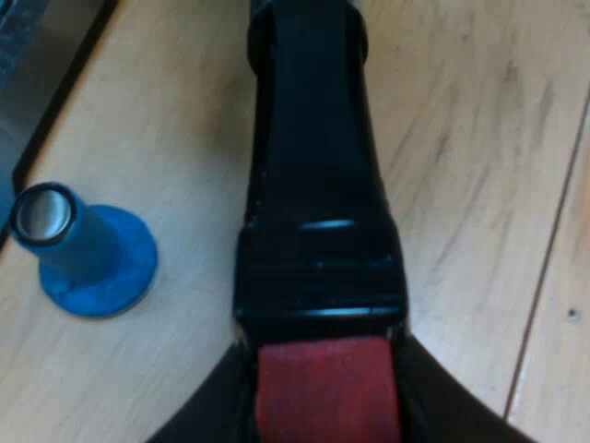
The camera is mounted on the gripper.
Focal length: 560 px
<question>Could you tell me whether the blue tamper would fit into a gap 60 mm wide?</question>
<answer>yes</answer>
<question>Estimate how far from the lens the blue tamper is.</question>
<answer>218 mm</answer>
